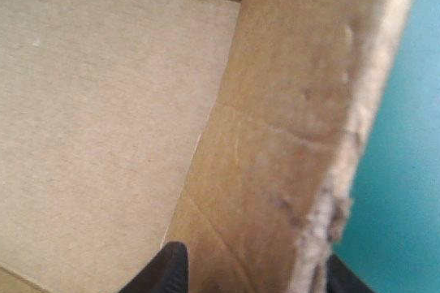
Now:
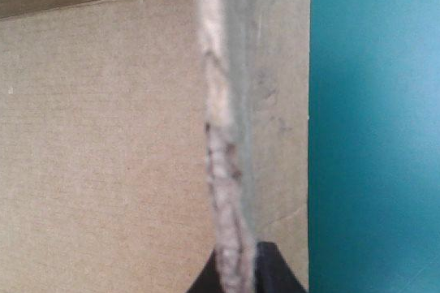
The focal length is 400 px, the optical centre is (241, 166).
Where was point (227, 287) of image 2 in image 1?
moved
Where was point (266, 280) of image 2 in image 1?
on the gripper
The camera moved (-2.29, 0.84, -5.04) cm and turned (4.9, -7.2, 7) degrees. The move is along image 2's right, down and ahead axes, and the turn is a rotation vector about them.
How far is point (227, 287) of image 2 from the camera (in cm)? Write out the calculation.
Same point in image 1: it moved, so can't triangulate
Estimated depth ≈ 9.1 cm
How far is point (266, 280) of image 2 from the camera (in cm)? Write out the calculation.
Same point in image 1: it moves with the camera, so can't triangulate
Estimated depth ≈ 9.4 cm
